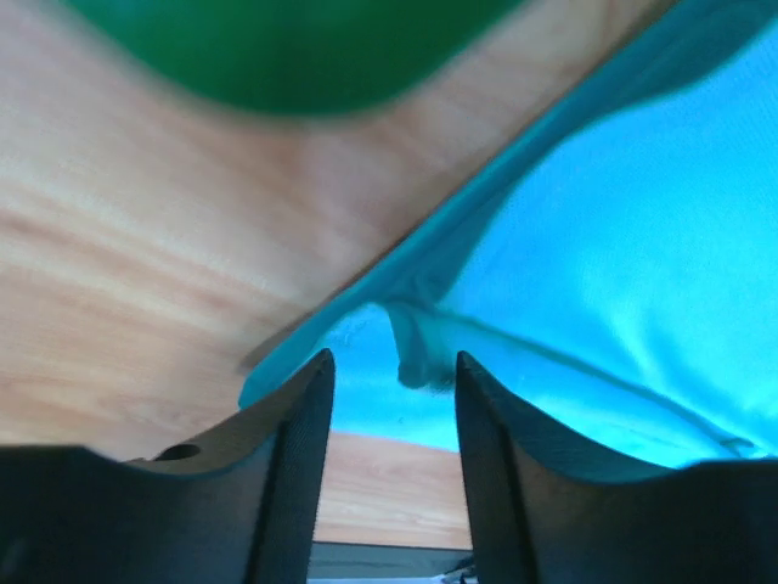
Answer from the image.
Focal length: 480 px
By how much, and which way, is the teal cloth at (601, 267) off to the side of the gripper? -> Just about 0.074 m to the right.
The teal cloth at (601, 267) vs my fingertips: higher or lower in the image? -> In the image, the teal cloth at (601, 267) appears higher than the fingertips.
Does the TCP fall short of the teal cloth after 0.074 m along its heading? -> Nope.
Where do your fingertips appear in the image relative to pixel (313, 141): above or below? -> In the image, the fingertips are below pixel (313, 141).
